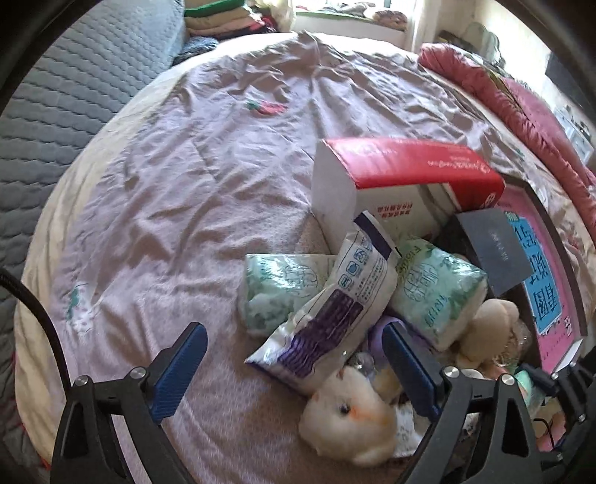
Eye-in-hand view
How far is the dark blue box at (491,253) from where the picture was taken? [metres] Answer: Seen from the camera, the dark blue box at (491,253) lies at a depth of 0.129 m.
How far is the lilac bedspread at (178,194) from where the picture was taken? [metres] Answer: Seen from the camera, the lilac bedspread at (178,194) lies at a depth of 0.214 m.
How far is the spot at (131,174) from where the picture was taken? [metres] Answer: Seen from the camera, the spot at (131,174) lies at a depth of 0.221 m.
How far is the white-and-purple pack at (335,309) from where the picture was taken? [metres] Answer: Seen from the camera, the white-and-purple pack at (335,309) lies at a depth of 0.113 m.
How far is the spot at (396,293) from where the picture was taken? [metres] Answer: Seen from the camera, the spot at (396,293) lies at a depth of 0.133 m.
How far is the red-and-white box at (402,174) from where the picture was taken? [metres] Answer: Seen from the camera, the red-and-white box at (402,174) lies at a depth of 0.129 m.
